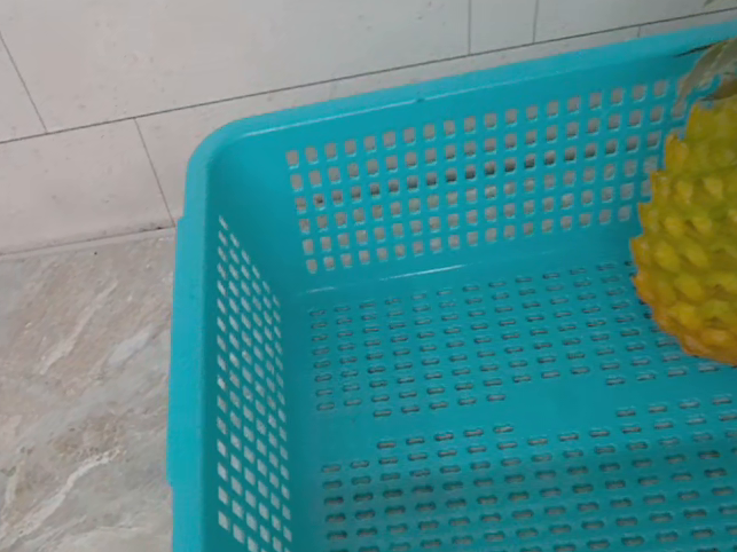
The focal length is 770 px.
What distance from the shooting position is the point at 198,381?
12.75 inches

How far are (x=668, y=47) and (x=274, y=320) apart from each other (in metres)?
0.243

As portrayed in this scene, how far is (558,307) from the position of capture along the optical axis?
46.3 centimetres

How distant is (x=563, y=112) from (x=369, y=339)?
15.6 cm

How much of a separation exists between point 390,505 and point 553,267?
0.565 feet

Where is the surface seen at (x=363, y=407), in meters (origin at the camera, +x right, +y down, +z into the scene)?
(-0.006, 0.071, 0.432)

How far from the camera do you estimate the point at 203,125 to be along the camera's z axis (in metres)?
0.492

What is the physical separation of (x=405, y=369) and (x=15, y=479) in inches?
9.33

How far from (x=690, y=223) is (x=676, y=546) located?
13.8 centimetres

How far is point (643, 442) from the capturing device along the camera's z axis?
404 millimetres

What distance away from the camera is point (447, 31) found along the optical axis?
1.564 feet

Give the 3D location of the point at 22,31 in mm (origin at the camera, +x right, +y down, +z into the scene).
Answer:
(-200, -129, 429)

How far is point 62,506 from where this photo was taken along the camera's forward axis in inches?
16.23

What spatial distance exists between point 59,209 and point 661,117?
1.234 feet

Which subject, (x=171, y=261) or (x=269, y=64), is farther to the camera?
(x=171, y=261)

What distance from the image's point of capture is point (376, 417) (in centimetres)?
42.7

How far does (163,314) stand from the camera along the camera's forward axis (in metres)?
0.493

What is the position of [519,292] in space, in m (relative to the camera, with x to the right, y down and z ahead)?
(0.085, 0.012, 0.473)

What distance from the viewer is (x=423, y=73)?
0.493m
